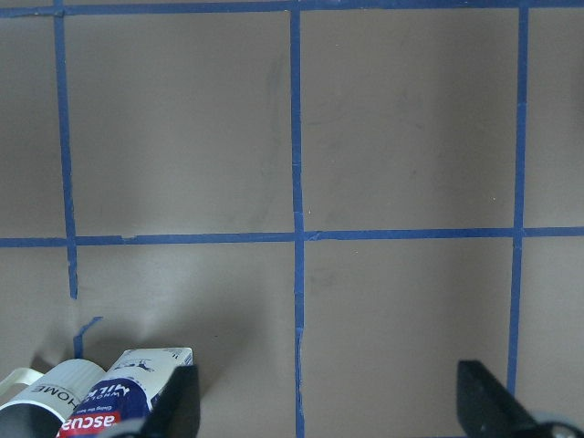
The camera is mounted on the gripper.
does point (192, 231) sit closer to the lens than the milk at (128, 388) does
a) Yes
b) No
b) No
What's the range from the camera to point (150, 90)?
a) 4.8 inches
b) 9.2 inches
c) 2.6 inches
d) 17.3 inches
d) 17.3 inches
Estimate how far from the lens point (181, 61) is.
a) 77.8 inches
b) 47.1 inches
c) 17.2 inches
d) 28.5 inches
c) 17.2 inches
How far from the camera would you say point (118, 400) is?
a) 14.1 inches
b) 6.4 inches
a) 14.1 inches
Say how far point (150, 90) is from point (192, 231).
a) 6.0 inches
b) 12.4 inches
a) 6.0 inches
